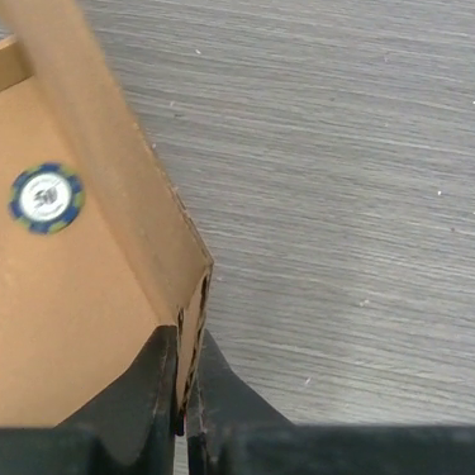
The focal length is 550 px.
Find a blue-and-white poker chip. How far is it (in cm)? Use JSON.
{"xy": [48, 190], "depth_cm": 29.3}
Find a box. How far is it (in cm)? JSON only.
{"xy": [4, 305], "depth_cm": 28.1}
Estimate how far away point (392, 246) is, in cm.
27.9
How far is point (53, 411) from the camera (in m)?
0.27
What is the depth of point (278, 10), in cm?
31.7
